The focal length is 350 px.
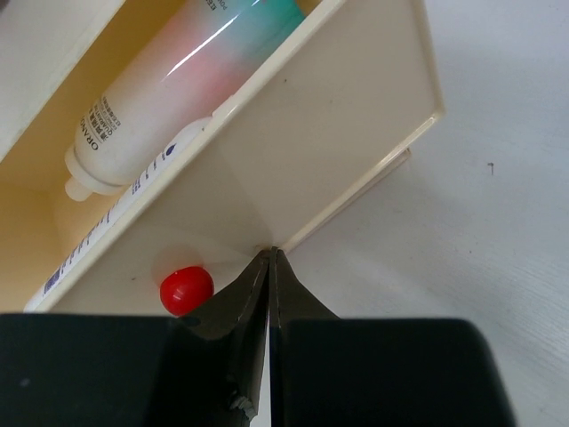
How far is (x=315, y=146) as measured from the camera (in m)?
0.118

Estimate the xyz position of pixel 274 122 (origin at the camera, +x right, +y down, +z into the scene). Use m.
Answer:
(-0.003, -0.028, 0.102)

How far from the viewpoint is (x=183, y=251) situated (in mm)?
124

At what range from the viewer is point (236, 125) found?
3.79 inches

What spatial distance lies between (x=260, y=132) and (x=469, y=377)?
0.279 feet

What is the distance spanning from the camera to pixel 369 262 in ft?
0.968

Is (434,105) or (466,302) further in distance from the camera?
(466,302)

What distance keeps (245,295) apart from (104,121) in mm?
125

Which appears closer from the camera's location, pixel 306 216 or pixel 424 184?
pixel 306 216

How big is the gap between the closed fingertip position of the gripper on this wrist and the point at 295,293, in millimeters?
55

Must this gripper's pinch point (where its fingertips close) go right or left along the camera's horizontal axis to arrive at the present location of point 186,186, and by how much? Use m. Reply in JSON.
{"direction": "left", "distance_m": 0.023}

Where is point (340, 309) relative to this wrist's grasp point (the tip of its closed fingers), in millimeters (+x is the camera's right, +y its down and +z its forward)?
(55, 61, 149)

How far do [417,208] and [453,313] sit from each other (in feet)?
0.279

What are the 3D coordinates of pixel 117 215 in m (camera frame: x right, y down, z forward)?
(-0.050, -0.001, 0.104)

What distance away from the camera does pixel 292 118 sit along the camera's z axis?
10.4 cm

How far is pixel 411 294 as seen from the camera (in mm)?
273

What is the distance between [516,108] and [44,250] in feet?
1.131

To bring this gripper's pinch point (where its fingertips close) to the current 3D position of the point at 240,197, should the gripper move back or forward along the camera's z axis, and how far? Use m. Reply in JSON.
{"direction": "back", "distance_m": 0.031}

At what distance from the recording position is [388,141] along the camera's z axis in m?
0.136

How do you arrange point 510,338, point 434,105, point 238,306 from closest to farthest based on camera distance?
point 238,306 → point 434,105 → point 510,338

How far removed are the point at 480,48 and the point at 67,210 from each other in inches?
13.44

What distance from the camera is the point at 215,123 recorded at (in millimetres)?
95

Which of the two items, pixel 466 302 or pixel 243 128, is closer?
pixel 243 128

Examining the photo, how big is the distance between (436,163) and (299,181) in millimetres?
200

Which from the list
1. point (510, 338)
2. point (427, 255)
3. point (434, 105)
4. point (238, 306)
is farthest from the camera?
point (427, 255)

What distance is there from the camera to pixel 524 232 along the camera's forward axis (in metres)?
0.243

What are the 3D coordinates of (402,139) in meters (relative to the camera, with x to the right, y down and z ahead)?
(0.047, -0.032, 0.139)
